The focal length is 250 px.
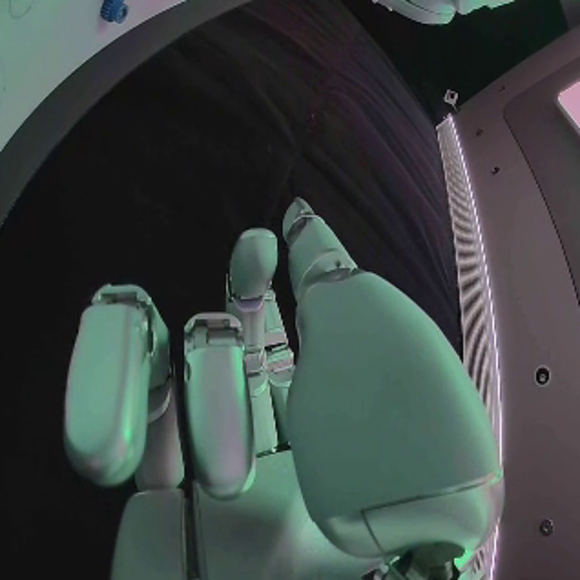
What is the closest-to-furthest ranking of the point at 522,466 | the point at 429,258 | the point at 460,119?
the point at 522,466, the point at 429,258, the point at 460,119

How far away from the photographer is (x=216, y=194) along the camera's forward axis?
2.457 ft

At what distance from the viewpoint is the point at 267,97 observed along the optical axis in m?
0.945

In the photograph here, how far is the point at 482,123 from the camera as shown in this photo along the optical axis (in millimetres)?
1770

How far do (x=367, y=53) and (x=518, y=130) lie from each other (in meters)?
1.431

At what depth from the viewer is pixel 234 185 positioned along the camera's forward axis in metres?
0.789

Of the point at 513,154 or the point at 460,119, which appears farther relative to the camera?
the point at 460,119

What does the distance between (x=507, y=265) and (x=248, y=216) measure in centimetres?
162.1

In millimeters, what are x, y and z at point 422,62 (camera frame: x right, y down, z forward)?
(1370, -2022, 2017)

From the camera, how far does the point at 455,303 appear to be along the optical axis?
4.627 feet

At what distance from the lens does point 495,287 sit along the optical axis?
126.1cm

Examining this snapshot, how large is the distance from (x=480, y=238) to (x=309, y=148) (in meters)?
1.400

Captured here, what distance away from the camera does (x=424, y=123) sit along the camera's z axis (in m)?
1.987

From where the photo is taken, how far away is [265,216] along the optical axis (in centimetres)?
82.6

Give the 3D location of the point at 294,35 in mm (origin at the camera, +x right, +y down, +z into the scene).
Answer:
(-7, -1202, 1174)

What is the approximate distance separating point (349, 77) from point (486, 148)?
1416 millimetres

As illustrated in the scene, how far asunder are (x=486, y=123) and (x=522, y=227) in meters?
1.165

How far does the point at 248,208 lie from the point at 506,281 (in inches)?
62.28

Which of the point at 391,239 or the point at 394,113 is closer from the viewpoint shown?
the point at 391,239

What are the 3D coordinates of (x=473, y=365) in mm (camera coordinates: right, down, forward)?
(1070, 352, 1163)

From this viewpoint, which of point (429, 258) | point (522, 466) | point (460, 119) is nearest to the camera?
point (522, 466)

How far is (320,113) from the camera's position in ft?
3.622

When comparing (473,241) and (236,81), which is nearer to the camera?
(236,81)
